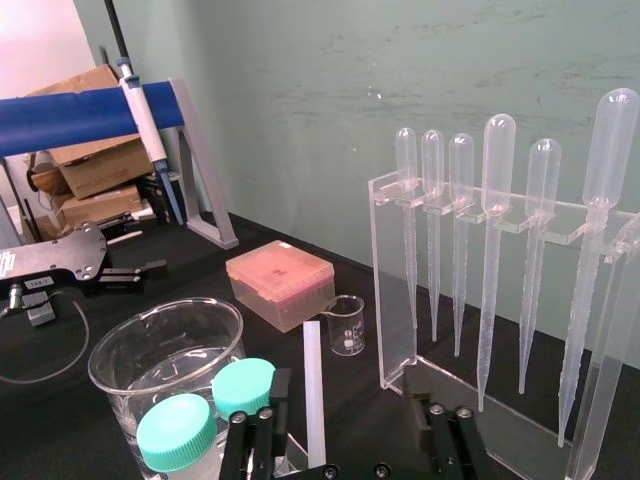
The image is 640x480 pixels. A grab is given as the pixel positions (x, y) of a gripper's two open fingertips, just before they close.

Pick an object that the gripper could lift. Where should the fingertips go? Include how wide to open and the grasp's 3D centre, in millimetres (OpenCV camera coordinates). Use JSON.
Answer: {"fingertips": [[314, 333], [375, 326]], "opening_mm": 62, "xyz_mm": [22, 84, 397]}

